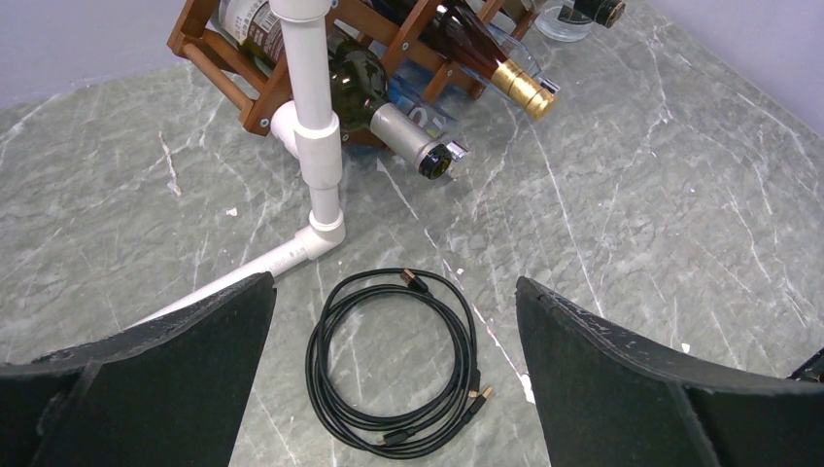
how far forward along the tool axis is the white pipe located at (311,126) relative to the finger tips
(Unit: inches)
6.6 inches or so.
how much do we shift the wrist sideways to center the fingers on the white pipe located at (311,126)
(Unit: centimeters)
Something like 6.7 centimeters left.
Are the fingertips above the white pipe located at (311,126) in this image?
No.
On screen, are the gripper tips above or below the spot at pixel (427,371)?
The gripper tips appear above the spot at pixel (427,371) in the image.
